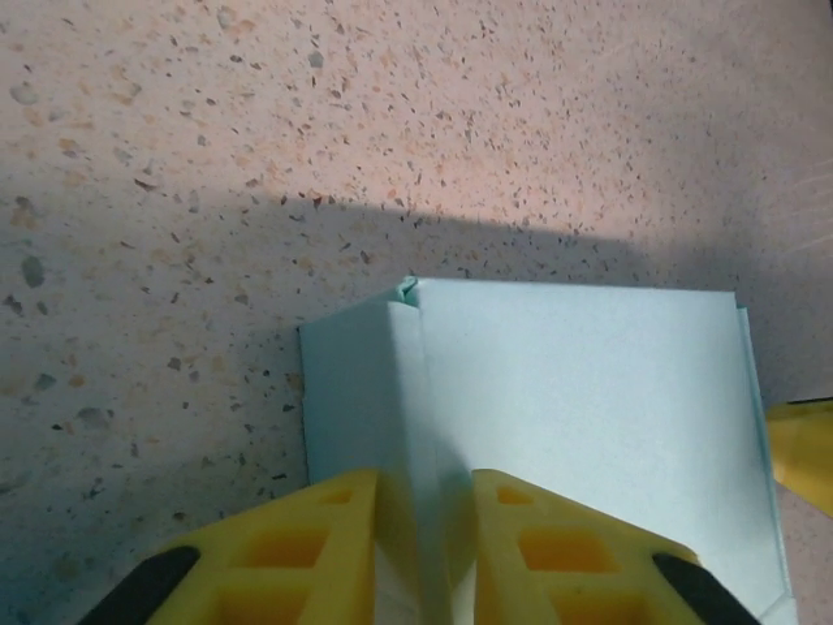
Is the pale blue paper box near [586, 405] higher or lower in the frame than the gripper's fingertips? The pale blue paper box near [586, 405] is higher in the frame.
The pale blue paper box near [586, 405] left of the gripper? No
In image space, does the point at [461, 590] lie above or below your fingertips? The point at [461, 590] appears below the fingertips in the picture.
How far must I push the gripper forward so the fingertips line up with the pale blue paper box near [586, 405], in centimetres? Roughly 2.7 centimetres ahead of the tips.
